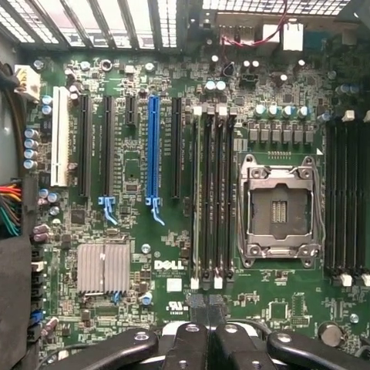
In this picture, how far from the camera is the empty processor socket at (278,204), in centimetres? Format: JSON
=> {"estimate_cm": 27.9}
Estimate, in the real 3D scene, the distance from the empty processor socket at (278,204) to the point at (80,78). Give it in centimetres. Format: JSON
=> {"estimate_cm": 21.7}
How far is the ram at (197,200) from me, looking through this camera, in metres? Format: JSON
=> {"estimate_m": 0.273}
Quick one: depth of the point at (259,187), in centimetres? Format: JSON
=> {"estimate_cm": 27.5}
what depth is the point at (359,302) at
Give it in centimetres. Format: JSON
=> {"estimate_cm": 28.2}
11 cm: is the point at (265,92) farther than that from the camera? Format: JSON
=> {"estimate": true}
